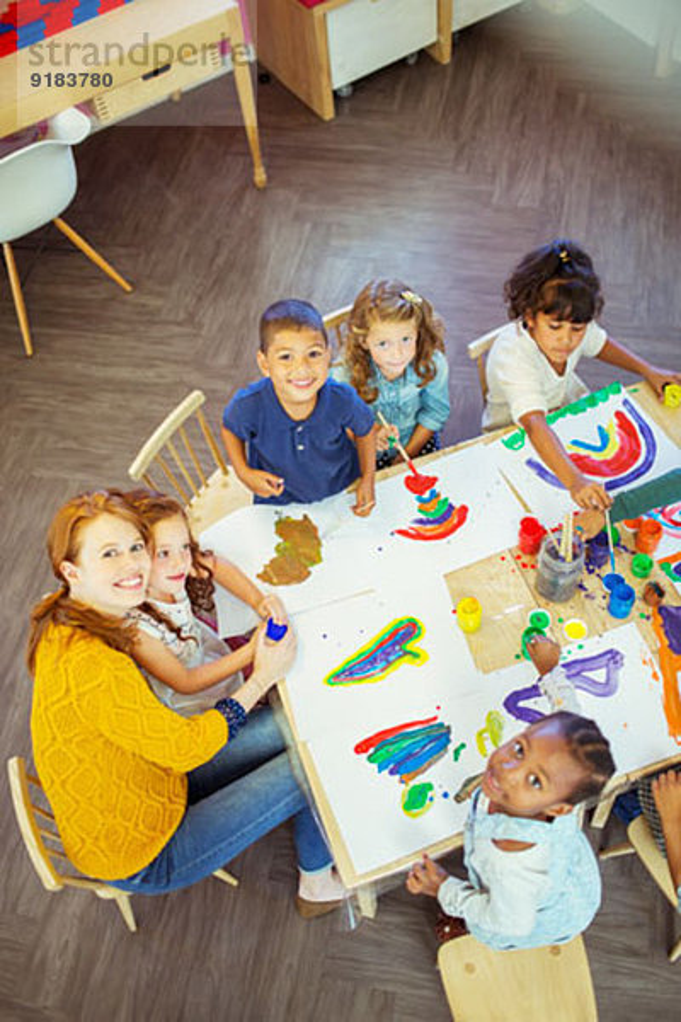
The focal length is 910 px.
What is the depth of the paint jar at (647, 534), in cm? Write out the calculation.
Endpoints: (650, 517), (650, 555)
Physical size ≈ 7.9 cm
Size in the image = 555 - 517 = 38 px
Depth = focal length · physical size / size in the image = 910 · 7.9 / 38 = 189.2 cm
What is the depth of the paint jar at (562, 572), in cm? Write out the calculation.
Endpoints: (559, 532), (559, 603)
Physical size ≈ 14.3 cm
Size in the image = 603 - 532 = 71 px
Depth = focal length · physical size / size in the image = 910 · 14.3 / 71 = 183.3 cm
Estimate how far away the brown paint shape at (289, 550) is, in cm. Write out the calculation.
Endpoints: (288, 515), (288, 585)
Physical size ≈ 15.5 cm
Size in the image = 585 - 515 = 70 px
Depth = focal length · physical size / size in the image = 910 · 15.5 / 70 = 201.5 cm
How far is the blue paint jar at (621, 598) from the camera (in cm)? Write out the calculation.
Endpoints: (623, 582), (623, 620)
Physical size ≈ 7.8 cm
Size in the image = 620 - 582 = 38 px
Depth = focal length · physical size / size in the image = 910 · 7.8 / 38 = 186.8 cm
